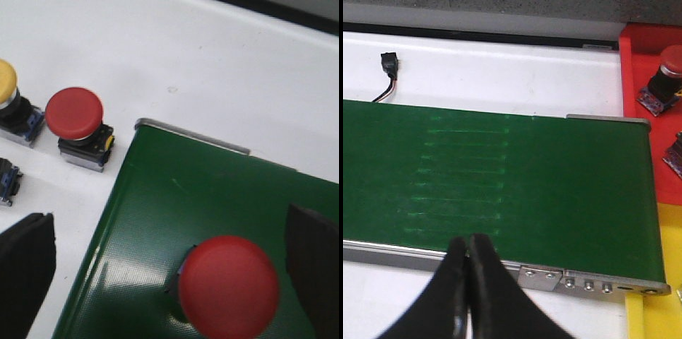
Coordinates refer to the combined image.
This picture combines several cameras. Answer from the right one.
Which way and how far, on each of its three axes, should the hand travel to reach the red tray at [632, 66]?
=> right: 20.7 centimeters, then up: 2.8 centimeters, then forward: 38.3 centimeters
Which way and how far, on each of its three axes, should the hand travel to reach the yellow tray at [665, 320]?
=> right: 17.1 centimeters, then down: 16.9 centimeters, then forward: 15.4 centimeters
